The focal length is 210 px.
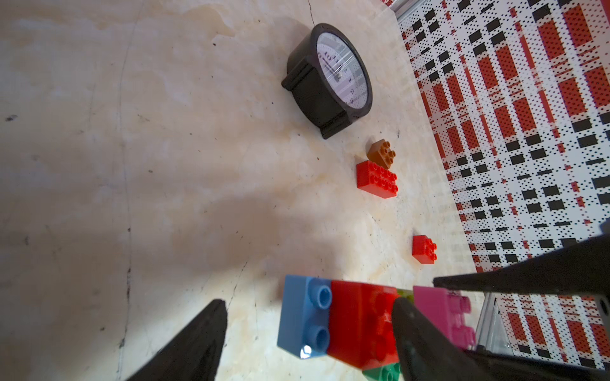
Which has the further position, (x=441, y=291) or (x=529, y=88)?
(x=529, y=88)

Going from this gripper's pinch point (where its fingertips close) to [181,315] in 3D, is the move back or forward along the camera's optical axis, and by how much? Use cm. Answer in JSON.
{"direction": "forward", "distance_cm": 3.4}

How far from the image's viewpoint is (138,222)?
126 mm

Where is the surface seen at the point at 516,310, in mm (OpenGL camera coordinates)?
(534, -292, -548)

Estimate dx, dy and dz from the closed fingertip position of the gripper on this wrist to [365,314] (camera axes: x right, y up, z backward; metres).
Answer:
(0.026, -0.003, -0.002)

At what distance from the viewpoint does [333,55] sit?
0.247 m

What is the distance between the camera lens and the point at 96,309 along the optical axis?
4.25 inches

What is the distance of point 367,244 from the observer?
10.43 inches

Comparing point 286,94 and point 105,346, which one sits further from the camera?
point 286,94

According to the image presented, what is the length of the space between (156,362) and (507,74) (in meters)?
0.705

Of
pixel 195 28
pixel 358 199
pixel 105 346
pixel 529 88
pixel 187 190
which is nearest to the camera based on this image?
pixel 105 346

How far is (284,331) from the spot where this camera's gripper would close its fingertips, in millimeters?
18

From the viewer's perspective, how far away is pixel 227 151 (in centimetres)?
17.2

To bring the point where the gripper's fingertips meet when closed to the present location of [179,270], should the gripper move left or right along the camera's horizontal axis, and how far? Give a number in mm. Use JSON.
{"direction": "left", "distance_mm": 81}

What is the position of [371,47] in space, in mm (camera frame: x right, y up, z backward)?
(120, 248, -404)

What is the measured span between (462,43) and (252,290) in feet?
2.264

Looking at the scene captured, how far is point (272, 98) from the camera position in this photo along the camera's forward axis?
215mm

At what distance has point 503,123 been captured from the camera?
19.62 inches

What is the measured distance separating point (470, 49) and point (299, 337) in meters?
0.690

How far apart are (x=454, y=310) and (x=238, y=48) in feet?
0.838

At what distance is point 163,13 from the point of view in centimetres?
16.3

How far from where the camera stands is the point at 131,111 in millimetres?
136

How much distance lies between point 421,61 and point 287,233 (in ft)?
2.090

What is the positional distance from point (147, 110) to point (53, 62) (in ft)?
0.146

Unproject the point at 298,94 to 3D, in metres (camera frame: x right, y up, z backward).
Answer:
(-0.010, 0.095, -0.231)

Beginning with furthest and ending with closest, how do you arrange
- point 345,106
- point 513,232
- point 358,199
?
point 513,232 → point 358,199 → point 345,106

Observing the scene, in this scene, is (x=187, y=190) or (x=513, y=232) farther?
(x=513, y=232)
